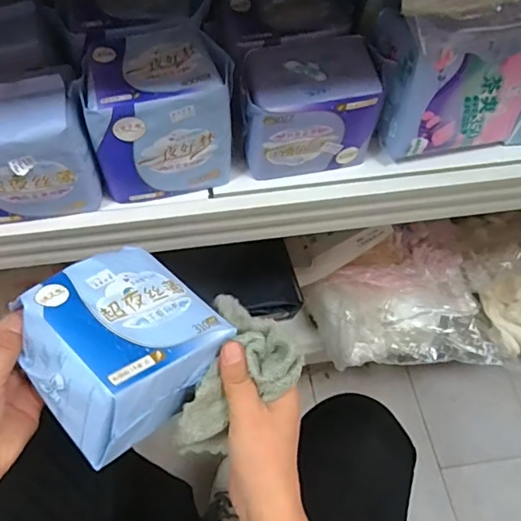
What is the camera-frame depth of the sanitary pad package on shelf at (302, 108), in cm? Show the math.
Opposite edges: (311, 38), (311, 173)
Real size across the line of sight ≈ 13.1 cm
Apparent size = 173 - 38 = 135 px
Focal length ≈ 500 px
Distance from the camera = focal length × real size / apparent size = 500 × 13.1 / 135 = 48.5 cm
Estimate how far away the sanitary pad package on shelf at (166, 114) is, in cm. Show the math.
Opposite edges: (155, 30), (154, 199)
Real size across the line of sight ≈ 15.9 cm
Apparent size = √((155 - 154)² + (199 - 30)²) = 169 px
Distance from the camera = focal length × real size / apparent size = 500 × 15.9 / 169 = 47.0 cm
